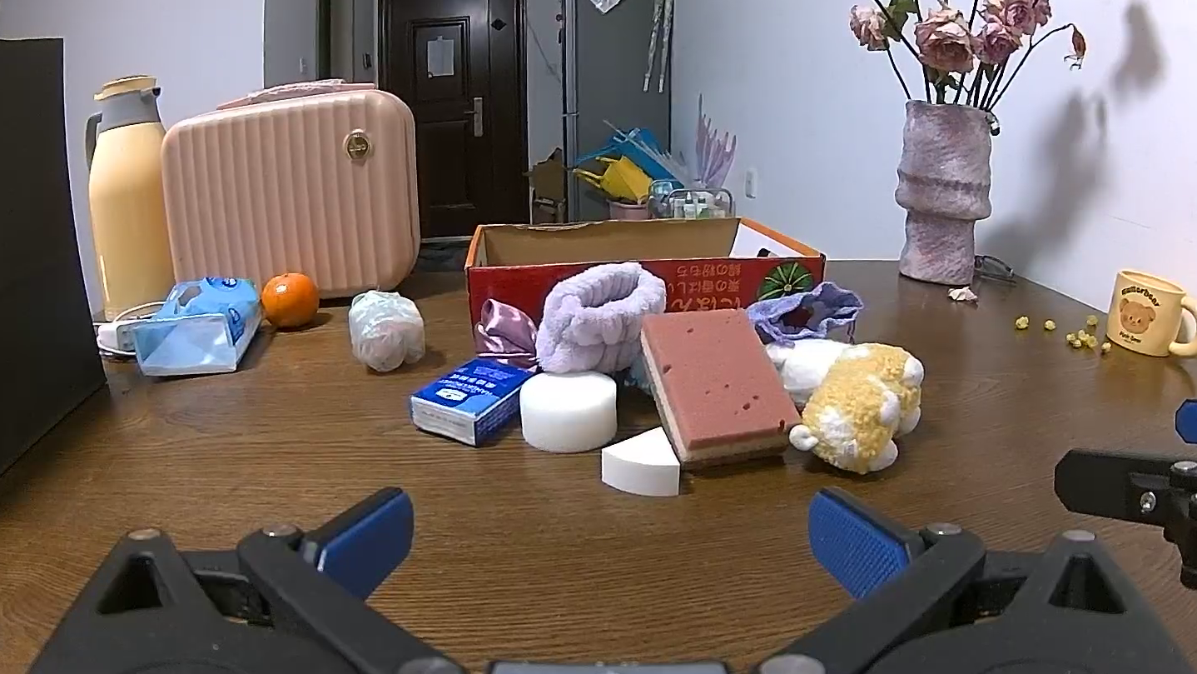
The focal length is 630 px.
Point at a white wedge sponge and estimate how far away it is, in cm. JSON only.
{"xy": [642, 467], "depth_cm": 32.5}
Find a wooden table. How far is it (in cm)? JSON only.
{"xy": [201, 476], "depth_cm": 32.6}
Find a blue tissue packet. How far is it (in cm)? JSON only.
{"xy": [467, 405], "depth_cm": 37.5}
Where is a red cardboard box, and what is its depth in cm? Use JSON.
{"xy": [707, 285], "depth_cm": 55.0}
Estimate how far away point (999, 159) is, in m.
0.853
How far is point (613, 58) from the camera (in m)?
3.012
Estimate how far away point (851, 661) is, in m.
0.061
